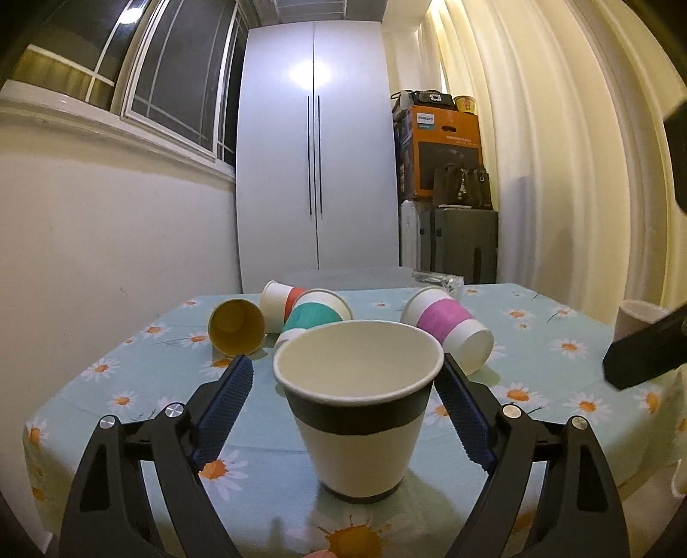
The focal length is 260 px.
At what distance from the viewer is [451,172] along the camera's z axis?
111.3 cm

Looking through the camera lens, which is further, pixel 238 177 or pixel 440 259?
pixel 238 177

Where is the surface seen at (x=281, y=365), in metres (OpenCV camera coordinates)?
(-0.026, 0.032, 0.103)

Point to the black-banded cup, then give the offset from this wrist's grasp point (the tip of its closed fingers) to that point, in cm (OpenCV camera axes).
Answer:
(358,412), offset (0.5, 0.6, -5.0)

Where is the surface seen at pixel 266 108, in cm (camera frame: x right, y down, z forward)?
(-50.0, -113.9, 135.7)

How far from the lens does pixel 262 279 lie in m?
1.614

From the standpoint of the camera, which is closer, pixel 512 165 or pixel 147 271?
pixel 147 271

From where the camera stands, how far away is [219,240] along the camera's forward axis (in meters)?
1.330

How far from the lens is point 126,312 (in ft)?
1.961

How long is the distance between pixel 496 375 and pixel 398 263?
1433 millimetres

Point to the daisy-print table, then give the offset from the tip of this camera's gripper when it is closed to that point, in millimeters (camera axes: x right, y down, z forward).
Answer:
(536, 343), offset (248, 38, 143)

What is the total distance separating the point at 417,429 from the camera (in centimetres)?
10.1

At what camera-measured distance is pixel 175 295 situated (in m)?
0.898

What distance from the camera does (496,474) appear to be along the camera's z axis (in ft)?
0.146

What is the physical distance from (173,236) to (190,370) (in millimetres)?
862

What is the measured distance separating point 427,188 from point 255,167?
1021 millimetres

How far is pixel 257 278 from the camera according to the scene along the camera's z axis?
1610 millimetres

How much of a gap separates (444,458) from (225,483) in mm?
142

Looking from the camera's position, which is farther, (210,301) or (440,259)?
(440,259)
